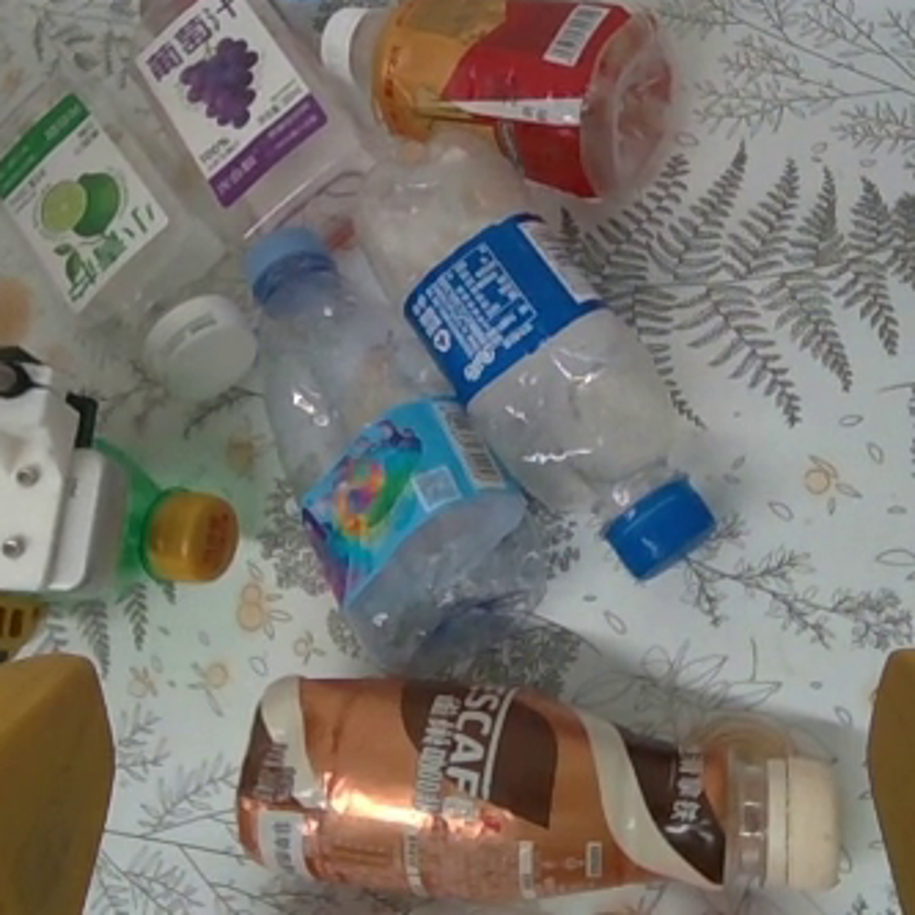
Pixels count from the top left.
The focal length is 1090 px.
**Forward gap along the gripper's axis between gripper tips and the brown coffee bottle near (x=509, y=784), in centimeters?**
13.3 centimeters

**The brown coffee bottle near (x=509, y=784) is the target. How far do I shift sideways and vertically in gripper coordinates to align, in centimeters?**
right by 0.6 centimeters, down by 16.7 centimeters

